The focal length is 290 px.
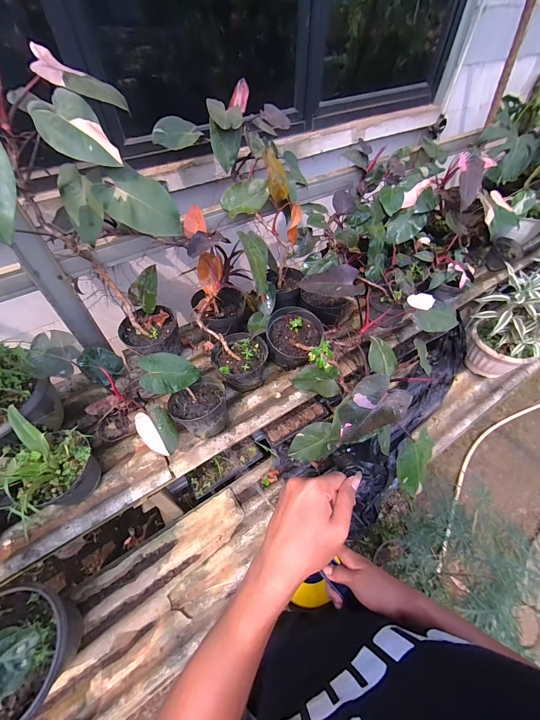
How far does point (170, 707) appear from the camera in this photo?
0.828 ft

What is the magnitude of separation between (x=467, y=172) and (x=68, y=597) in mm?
1913

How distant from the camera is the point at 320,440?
92.0 cm

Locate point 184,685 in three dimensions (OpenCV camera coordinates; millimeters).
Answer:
(-75, 287, 254)

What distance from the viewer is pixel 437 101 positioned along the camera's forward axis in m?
1.677

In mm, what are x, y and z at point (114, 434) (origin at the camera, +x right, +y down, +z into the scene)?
(-472, 225, 875)

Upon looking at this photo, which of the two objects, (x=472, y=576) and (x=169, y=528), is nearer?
(x=472, y=576)

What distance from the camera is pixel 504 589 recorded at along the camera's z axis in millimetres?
631

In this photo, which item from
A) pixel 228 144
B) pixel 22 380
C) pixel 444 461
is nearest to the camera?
pixel 22 380

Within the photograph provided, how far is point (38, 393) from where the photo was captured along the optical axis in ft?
2.448

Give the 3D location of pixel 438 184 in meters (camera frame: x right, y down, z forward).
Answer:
(0.708, -0.741, 1.218)

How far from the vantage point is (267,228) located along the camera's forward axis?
3.305 feet

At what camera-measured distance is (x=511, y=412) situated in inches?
68.67

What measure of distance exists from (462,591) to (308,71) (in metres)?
1.851

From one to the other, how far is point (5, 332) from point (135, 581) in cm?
101.7

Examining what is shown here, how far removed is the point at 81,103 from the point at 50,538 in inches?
39.16

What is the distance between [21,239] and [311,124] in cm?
129.6

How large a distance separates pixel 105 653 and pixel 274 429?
0.781 meters

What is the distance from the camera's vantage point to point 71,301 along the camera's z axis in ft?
2.870

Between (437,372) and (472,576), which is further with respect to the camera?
(437,372)

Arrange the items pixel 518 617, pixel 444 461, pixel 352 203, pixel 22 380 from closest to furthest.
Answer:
pixel 518 617
pixel 22 380
pixel 352 203
pixel 444 461

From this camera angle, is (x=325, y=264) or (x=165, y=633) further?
(x=325, y=264)

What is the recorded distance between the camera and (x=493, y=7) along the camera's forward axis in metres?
1.461
